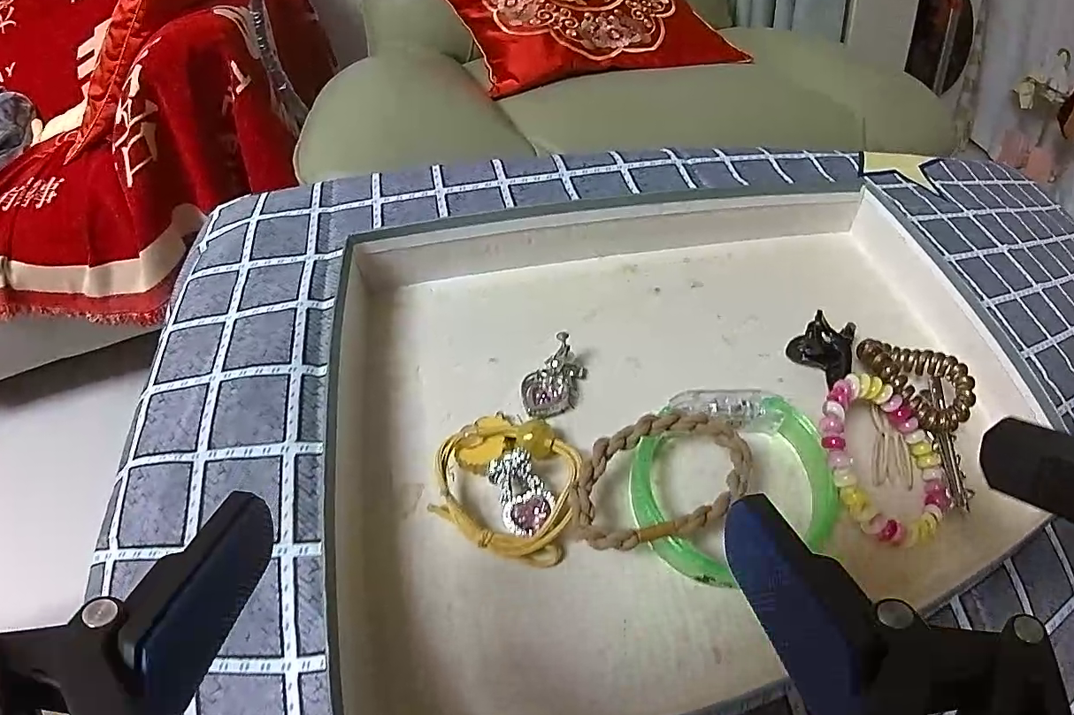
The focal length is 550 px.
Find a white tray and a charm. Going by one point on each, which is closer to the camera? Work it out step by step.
White tray: pixel (455, 647), depth ≈ 14.8 cm
Charm: pixel (528, 503), depth ≈ 17.1 cm
Comparison: 14.8 < 17.1
Closer to the camera: white tray
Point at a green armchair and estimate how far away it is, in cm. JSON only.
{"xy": [401, 92], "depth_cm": 60.4}
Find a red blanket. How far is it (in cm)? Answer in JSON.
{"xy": [91, 236], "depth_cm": 65.2}
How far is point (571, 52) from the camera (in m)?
0.684
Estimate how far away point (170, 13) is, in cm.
63.0
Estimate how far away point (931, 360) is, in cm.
18.3
